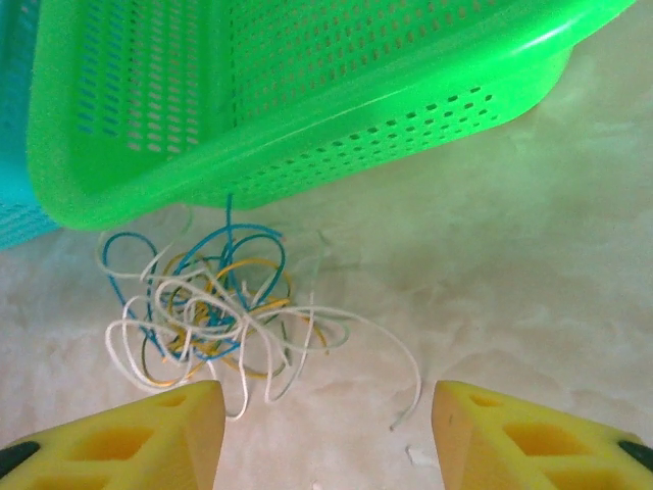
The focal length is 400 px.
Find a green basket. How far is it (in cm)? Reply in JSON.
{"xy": [168, 101], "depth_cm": 24.4}
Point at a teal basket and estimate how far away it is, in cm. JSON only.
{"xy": [23, 219], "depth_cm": 29.3}
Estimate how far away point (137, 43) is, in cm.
23.9
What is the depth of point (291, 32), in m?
0.251
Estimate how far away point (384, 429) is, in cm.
17.5
